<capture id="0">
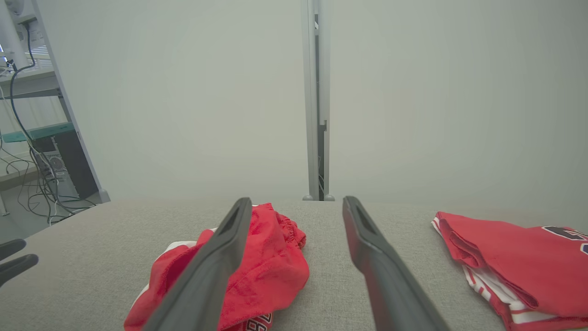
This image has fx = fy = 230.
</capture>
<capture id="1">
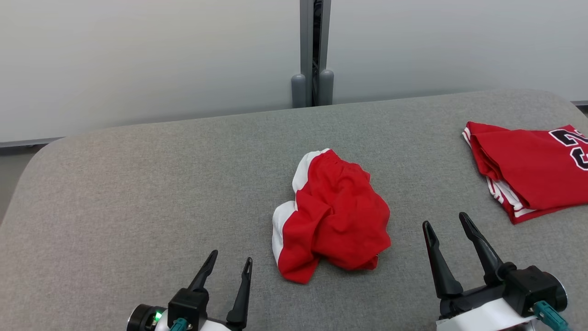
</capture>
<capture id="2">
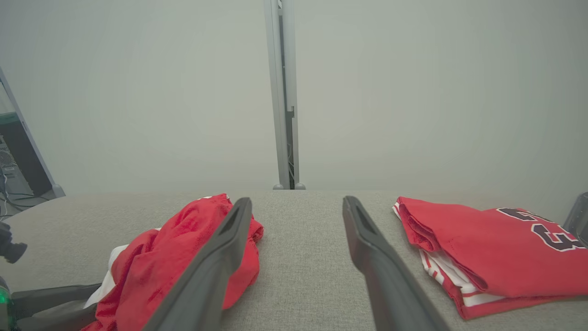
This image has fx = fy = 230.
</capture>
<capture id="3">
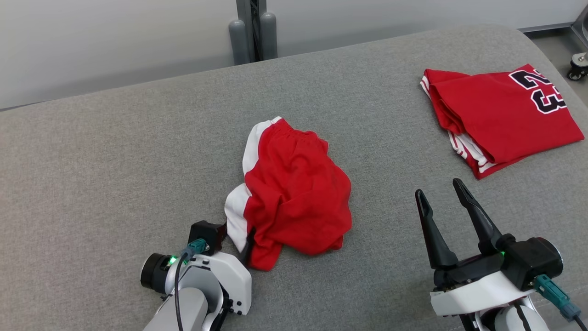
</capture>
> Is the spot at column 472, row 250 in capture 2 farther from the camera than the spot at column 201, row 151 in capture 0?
No.
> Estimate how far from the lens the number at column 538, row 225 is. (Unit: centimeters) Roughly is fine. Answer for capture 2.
~28 centimetres.
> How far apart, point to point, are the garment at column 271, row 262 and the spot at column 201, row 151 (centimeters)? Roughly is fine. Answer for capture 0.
~75 centimetres.
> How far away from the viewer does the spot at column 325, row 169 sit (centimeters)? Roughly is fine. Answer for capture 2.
~77 centimetres.
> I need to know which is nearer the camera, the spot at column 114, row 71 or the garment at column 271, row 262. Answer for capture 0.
The garment at column 271, row 262.
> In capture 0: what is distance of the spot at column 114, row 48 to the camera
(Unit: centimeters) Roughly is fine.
~76 centimetres.
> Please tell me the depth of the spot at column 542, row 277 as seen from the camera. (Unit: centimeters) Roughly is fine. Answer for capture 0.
~22 centimetres.
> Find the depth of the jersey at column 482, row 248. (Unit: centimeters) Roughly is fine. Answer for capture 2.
~24 centimetres.
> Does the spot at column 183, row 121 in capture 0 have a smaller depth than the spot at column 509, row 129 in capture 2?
No.
